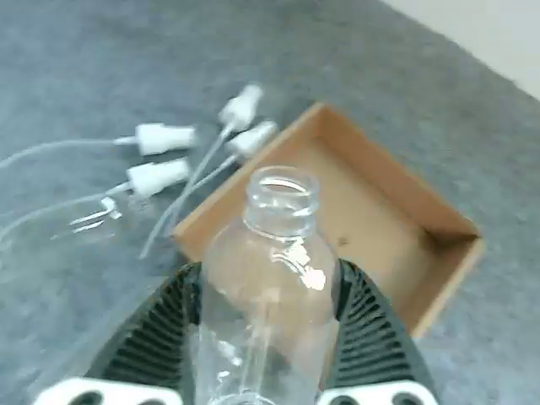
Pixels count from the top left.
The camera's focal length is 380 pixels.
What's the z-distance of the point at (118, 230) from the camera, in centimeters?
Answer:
26.8 centimeters or so.
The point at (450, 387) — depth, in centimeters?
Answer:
Roughly 26.3 centimeters.
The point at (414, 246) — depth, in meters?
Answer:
It's 0.295 meters away.
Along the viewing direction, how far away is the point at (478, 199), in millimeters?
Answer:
Around 321 millimeters.
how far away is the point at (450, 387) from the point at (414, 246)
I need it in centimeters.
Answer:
About 10.0 centimeters apart.
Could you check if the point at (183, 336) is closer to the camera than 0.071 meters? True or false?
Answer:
false
